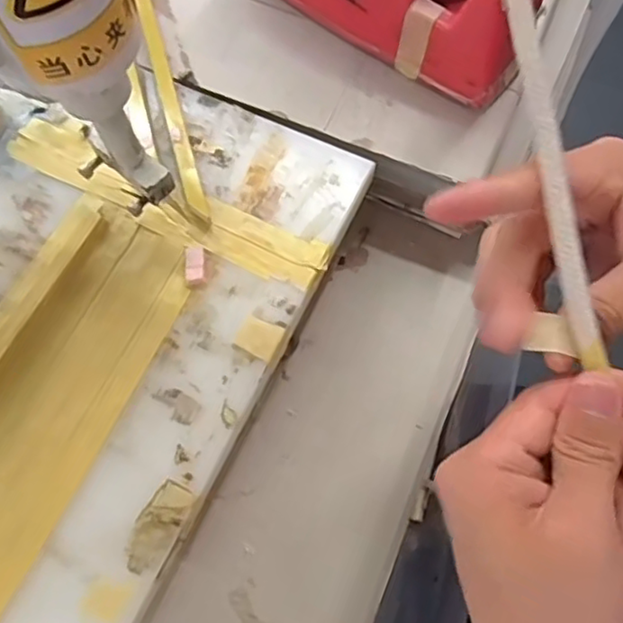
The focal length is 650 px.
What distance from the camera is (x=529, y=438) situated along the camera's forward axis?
0.25 metres

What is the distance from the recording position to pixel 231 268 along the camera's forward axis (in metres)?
0.37

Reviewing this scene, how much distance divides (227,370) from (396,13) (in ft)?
0.76

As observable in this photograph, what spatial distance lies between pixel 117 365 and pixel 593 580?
0.797 feet

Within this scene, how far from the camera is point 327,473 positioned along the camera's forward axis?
1.299ft

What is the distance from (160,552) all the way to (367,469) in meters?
0.13

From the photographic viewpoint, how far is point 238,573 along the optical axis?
14.90 inches

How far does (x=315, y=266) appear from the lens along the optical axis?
36.9 centimetres

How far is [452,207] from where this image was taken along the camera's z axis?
0.24 meters

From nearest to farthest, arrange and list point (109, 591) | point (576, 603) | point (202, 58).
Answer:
point (576, 603) → point (109, 591) → point (202, 58)

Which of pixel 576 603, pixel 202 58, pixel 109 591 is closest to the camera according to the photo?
pixel 576 603

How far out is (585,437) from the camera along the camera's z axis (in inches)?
9.42

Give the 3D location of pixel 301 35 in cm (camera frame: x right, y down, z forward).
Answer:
(-0.7, -18.8, 42.1)

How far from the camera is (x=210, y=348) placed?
35.6cm

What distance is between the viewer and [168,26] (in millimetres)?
423

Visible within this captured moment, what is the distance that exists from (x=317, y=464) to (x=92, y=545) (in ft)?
0.42

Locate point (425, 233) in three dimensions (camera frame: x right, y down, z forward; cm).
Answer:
(7.9, -5.4, 43.7)

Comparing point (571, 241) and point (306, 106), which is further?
point (306, 106)

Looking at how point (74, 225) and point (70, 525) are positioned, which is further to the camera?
point (74, 225)

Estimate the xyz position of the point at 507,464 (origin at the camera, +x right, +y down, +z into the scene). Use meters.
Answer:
(0.072, 0.055, 0.244)

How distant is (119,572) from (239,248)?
171 millimetres

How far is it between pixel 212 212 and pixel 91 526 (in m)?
0.17
